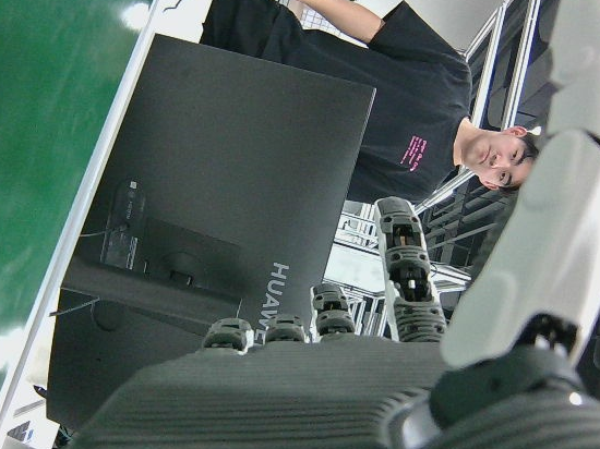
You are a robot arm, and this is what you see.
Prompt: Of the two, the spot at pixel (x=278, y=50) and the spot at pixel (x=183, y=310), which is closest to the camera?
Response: The spot at pixel (x=183, y=310)

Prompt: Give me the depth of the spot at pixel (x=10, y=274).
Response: Approximately 18 cm

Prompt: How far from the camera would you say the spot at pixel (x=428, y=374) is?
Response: Approximately 10 cm

